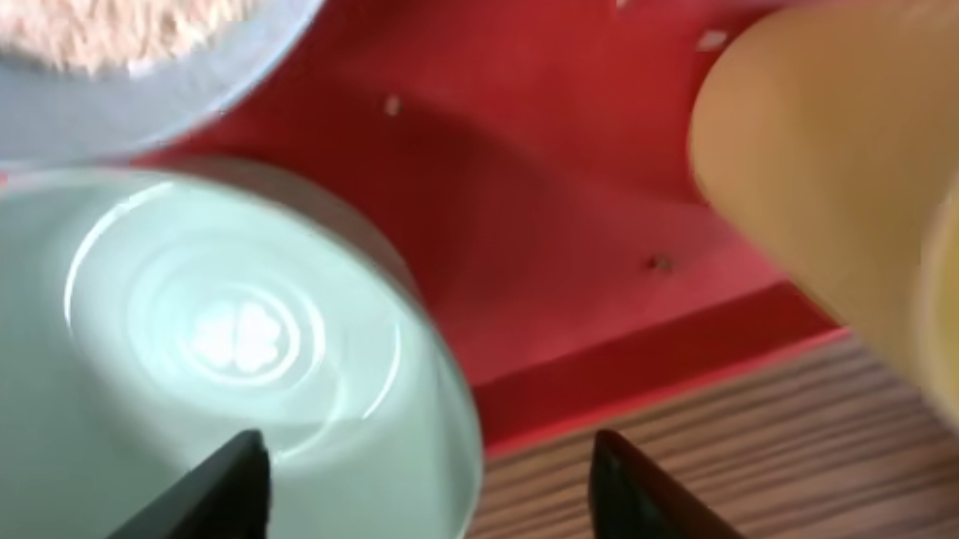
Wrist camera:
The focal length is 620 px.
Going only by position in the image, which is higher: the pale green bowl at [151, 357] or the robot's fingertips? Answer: The pale green bowl at [151, 357] is higher in the image.
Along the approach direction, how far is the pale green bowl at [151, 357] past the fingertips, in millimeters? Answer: That'd be 63 millimeters.
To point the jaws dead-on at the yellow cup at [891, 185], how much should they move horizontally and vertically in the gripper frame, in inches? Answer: In the gripper frame, pointing the fingers straight at the yellow cup at [891, 185] calls for a shift of 2.5 inches to the right and 1.7 inches up.
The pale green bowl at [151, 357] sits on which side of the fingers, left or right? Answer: Should be left.
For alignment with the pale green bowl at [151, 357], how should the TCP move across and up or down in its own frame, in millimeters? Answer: Move the gripper 75 millimeters to the left and 27 millimeters down.
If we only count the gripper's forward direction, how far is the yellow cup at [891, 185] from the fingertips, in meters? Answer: Roughly 0.009 meters ahead of the tips.
